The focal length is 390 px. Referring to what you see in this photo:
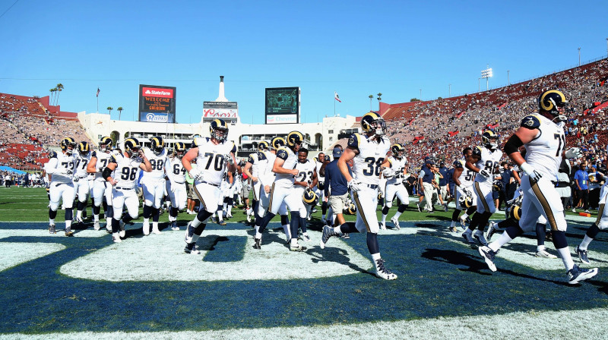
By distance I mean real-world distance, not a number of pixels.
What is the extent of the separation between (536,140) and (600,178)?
11153mm

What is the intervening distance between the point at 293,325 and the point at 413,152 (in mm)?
52173

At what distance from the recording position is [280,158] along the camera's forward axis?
23.4ft

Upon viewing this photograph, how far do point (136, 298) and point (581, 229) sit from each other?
9.95 m

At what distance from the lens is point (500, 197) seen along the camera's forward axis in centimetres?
1702

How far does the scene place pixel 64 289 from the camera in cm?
444

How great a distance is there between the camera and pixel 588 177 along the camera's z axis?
14406 millimetres

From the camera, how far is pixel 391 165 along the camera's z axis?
9906 mm

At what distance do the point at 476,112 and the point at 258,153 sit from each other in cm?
5259

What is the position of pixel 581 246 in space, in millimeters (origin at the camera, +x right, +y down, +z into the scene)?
(4270, 1174, 6016)

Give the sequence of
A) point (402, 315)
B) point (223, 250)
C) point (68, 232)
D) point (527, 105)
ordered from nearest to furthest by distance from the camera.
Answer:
point (402, 315) → point (223, 250) → point (68, 232) → point (527, 105)

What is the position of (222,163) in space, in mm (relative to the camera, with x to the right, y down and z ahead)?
(-1368, -108, 6555)

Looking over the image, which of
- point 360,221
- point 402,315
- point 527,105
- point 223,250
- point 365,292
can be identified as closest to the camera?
point 402,315

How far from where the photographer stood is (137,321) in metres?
3.52

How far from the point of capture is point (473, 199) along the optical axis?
8492 millimetres

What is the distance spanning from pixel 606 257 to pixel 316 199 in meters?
5.30

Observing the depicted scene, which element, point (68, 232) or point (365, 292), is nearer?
point (365, 292)

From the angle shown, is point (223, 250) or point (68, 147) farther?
point (68, 147)

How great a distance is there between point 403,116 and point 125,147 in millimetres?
65620

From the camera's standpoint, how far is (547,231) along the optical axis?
27.6 ft

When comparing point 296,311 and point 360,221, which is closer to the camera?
point 296,311

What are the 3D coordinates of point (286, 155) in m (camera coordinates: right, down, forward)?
(-0.33, -0.26, 7.16)

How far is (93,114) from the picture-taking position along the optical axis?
74750mm
